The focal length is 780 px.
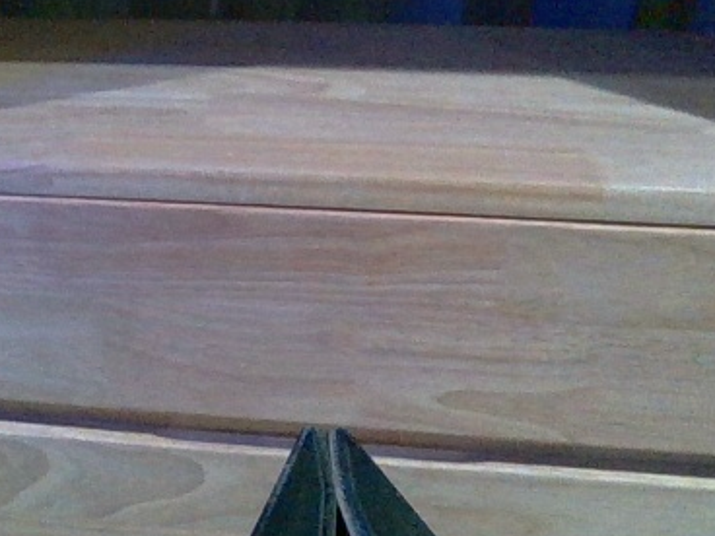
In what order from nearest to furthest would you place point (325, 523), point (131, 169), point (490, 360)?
1. point (325, 523)
2. point (131, 169)
3. point (490, 360)

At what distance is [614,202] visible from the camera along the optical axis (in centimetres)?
35.1

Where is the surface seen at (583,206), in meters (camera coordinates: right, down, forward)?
(0.097, -0.026, 0.352)

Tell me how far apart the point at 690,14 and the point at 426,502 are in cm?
45.0

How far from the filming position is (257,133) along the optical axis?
38.7cm

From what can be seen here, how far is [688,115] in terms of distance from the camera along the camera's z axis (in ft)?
1.410

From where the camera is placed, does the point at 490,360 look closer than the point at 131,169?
No

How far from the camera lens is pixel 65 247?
1.197 ft

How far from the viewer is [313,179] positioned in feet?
1.139

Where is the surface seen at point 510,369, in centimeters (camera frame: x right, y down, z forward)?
(7.5, 5.1, 39.8)

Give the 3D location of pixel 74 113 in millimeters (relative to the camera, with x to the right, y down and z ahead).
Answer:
(-153, -84, 405)

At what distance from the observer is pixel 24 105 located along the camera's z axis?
16.31 inches

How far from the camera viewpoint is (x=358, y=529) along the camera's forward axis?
3.07 inches

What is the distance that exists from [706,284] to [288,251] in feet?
0.620

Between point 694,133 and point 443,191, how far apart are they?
0.145m

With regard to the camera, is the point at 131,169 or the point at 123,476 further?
the point at 123,476

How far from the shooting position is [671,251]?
0.360m

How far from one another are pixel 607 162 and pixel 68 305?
0.270 m

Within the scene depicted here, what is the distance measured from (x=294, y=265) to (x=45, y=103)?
179 mm

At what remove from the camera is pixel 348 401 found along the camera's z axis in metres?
0.413

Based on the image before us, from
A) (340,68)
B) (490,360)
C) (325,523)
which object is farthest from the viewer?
(340,68)

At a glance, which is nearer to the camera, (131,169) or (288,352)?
(131,169)
